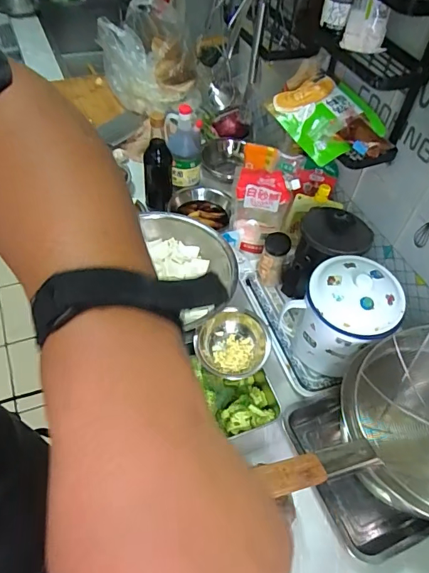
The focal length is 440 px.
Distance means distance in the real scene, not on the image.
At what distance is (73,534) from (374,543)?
25.30 inches

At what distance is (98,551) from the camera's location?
0.466 feet

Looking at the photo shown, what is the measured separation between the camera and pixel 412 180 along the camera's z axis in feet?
2.641

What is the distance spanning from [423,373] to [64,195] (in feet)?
2.162

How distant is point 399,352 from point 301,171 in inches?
18.44

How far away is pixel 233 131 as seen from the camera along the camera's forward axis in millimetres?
1242

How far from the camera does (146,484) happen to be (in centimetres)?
15.2

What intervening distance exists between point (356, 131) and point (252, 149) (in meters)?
0.297

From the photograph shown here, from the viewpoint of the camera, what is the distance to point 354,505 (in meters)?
0.683

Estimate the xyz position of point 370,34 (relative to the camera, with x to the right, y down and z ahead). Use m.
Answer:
(0.262, -0.416, 0.754)

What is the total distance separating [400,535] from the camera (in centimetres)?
64.1

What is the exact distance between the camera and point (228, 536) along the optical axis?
0.489 ft

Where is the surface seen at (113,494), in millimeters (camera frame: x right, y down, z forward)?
(-36, 74, 150)

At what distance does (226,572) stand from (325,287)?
2.102 ft

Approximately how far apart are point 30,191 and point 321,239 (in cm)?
65.5

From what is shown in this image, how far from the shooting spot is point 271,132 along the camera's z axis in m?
1.213

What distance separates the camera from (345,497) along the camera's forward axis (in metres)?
0.694

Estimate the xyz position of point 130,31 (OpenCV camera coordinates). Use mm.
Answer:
(-244, -728, 1298)
